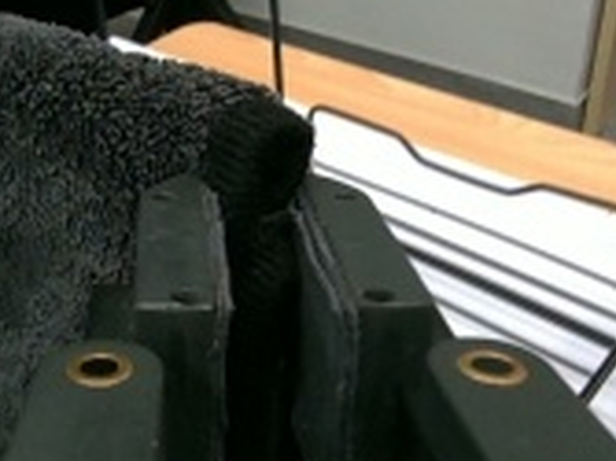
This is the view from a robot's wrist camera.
[request] How far away does point (260,285) sit from the point where this was shot?
[reply] 0.091 m
[request] How far away does point (20,315) sit from the point where this was shot?
[reply] 0.128 m
[request] How far away does point (429,153) sit from the point where this was shot?
[reply] 0.500 m
